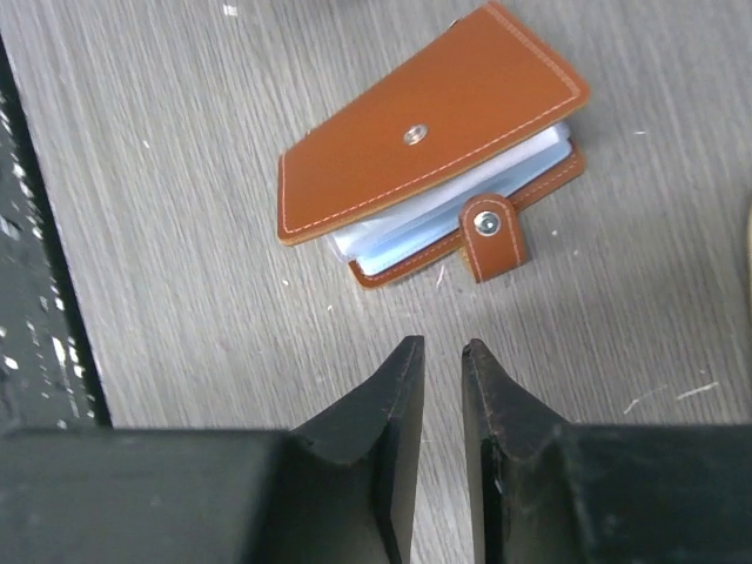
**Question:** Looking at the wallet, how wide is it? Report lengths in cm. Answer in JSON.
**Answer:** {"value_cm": 9.9}

